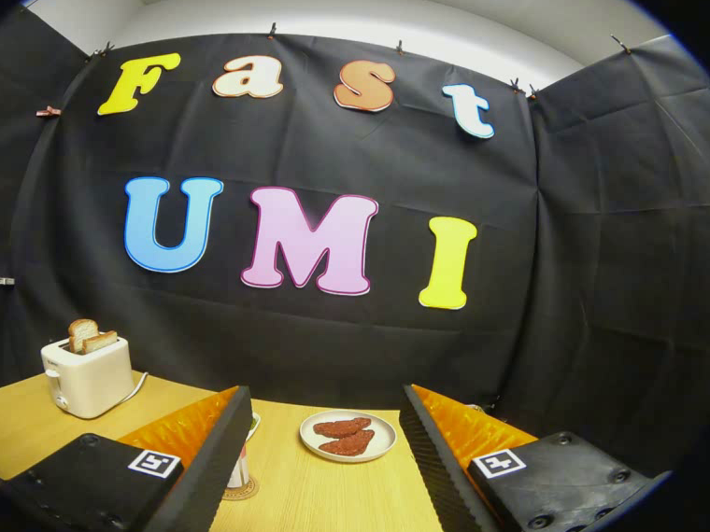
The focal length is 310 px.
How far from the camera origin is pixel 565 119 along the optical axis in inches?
30.26

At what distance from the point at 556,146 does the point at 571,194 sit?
0.226 metres

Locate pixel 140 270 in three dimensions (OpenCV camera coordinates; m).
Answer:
(-0.610, 0.014, 0.722)

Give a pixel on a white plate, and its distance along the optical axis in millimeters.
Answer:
(348, 436), 515 millimeters

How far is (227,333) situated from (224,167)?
1.732 feet

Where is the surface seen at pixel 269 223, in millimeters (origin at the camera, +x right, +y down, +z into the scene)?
(-222, -128, 771)

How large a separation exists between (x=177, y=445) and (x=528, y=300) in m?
0.999

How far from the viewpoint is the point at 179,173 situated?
74.3cm

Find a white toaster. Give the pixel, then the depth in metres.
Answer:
[87,376], 0.370 metres

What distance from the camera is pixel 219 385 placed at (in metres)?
0.743

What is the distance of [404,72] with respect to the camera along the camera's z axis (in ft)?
2.796

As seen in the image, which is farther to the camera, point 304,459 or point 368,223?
point 368,223

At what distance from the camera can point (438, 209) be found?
0.833m

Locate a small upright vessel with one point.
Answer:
(240, 468)

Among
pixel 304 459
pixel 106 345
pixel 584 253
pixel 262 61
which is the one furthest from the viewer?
pixel 262 61

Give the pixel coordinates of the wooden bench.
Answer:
(316, 513)

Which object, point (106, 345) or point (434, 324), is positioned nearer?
point (106, 345)

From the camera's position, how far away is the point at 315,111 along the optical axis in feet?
2.633

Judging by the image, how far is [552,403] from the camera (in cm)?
66.1

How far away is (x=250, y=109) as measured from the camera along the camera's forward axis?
2.546 feet

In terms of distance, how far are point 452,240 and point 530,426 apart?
70.3 cm
